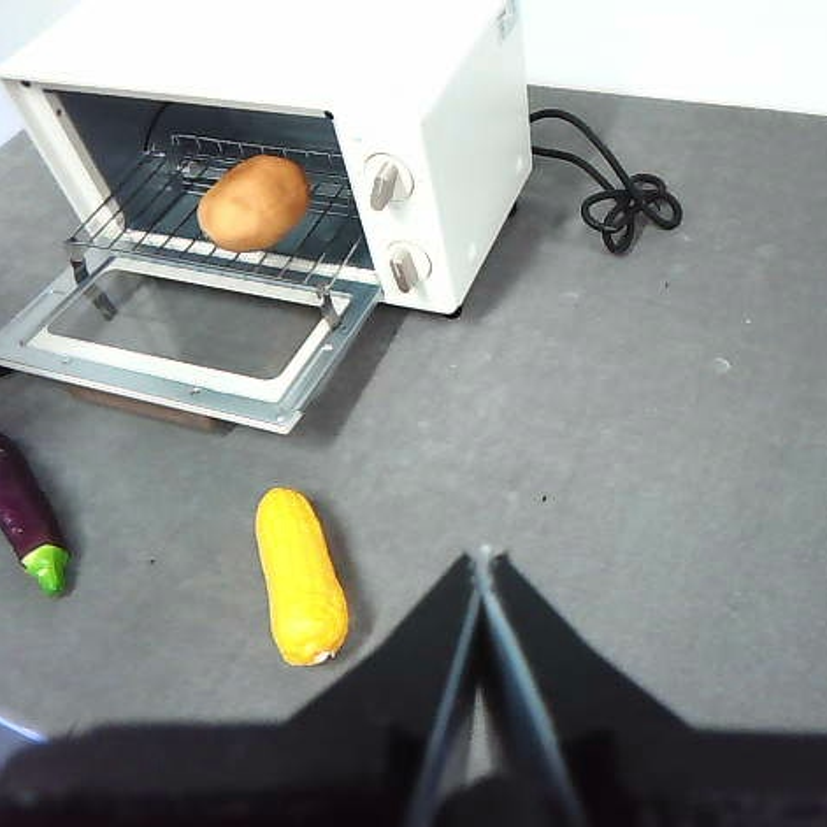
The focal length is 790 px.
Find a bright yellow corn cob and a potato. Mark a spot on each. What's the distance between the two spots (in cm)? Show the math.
Bright yellow corn cob: pixel (308, 606), depth ≈ 48.4 cm
Potato: pixel (257, 201), depth ≈ 58.6 cm
Offset in the image plane ≈ 28.2 cm
Depth offset = 58.6 - 48.4 = 10.2 cm
Distance = sqrt(offset in the image plane^2 + depth offset^2) = sqrt(28.2^2 + 10.2^2) = 30.0 cm
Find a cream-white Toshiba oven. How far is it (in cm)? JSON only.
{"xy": [397, 100], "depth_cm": 52.6}
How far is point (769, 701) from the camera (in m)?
0.46
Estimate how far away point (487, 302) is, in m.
0.70
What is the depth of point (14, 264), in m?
0.79
